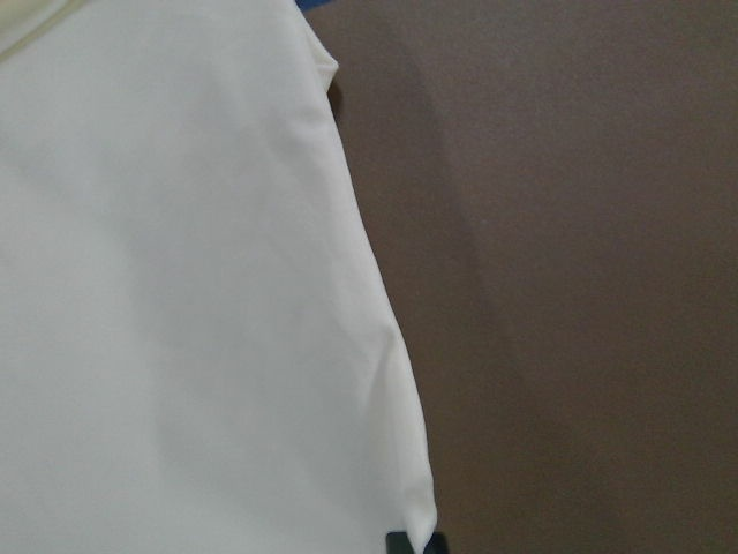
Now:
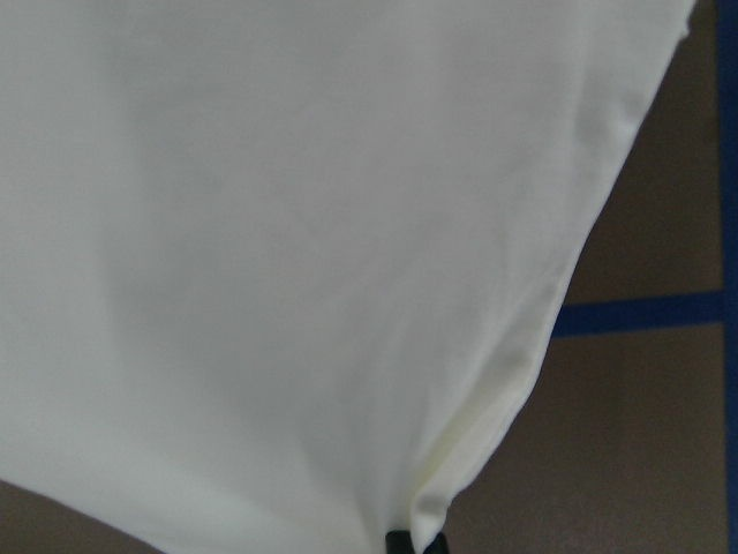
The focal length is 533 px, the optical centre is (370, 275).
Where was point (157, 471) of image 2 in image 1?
out of view
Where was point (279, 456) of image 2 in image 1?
out of view
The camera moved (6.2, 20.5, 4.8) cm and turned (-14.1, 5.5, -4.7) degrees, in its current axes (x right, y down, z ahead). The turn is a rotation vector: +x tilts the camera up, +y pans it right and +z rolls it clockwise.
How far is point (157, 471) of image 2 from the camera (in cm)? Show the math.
Match in image 1: out of view, so can't triangulate
Estimated depth ≈ 19.7 cm
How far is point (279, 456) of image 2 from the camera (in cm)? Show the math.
Match in image 1: out of view, so can't triangulate
Estimated depth ≈ 18.7 cm
